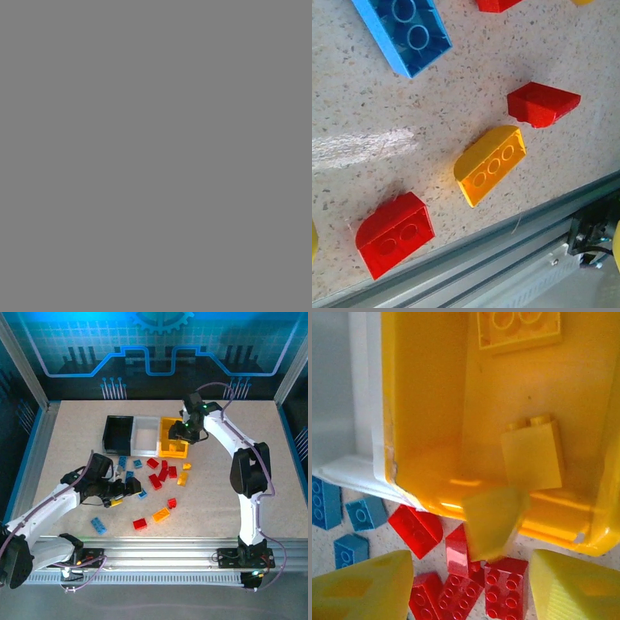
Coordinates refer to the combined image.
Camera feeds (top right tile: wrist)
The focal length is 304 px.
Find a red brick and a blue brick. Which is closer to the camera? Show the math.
Red brick: pixel (395, 233), depth ≈ 19.1 cm
Blue brick: pixel (391, 4), depth ≈ 14.3 cm
Comparison: 14.3 < 19.1
Closer: blue brick
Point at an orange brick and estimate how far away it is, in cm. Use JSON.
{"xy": [490, 165], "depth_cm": 23.1}
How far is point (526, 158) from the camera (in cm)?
29.5
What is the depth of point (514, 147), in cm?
24.1
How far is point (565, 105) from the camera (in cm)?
22.3
